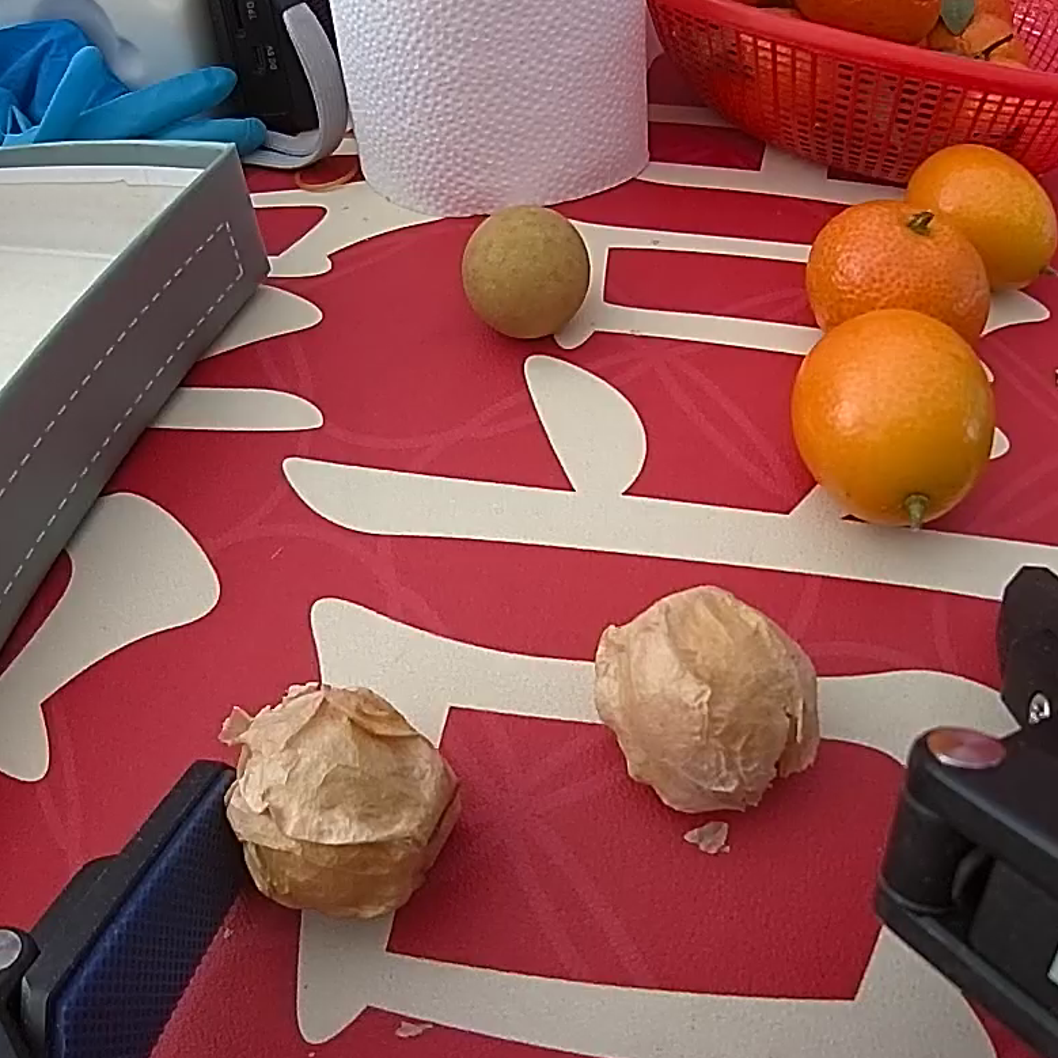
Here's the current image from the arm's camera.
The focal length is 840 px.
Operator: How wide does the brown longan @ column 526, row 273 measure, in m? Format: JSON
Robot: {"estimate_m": 0.025}
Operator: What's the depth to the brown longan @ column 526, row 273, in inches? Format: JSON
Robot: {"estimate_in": 6.0}
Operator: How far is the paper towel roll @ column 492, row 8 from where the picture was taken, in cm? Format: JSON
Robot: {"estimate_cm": 15.4}
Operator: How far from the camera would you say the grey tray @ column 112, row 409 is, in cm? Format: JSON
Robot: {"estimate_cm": 13.9}
